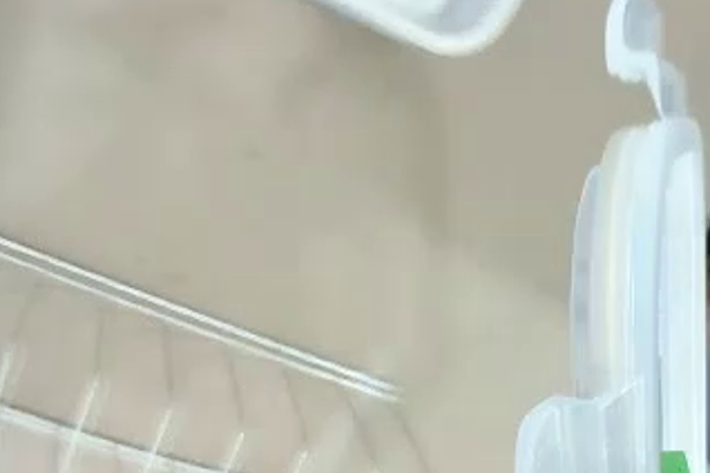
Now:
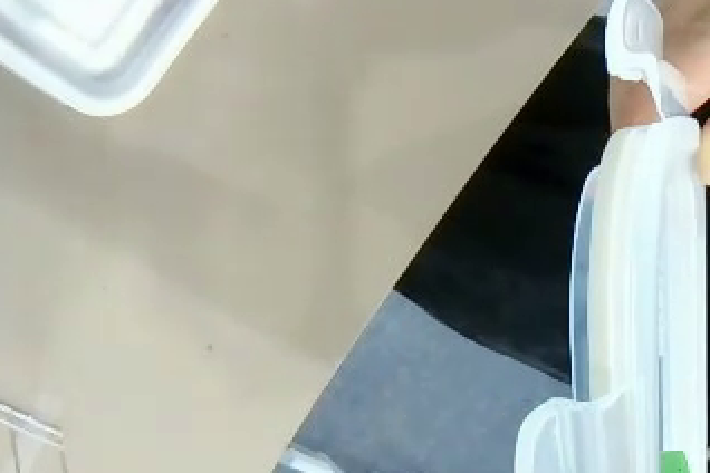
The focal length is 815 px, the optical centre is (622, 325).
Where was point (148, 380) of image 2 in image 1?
[487, 324]
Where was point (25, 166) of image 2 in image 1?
[355, 114]
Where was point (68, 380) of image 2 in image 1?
[405, 330]
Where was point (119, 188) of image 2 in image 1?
[454, 131]
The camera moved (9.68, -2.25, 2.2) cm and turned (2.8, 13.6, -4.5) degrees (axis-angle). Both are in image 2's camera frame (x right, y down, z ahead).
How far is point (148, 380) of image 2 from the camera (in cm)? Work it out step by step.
In image 1: (487, 324)
Lens distortion: too large to triangulate
Estimated depth ≈ 45.8 cm
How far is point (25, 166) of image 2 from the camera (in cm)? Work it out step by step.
In image 1: (355, 114)
Lens distortion: too large to triangulate
Estimated depth ≈ 35.7 cm
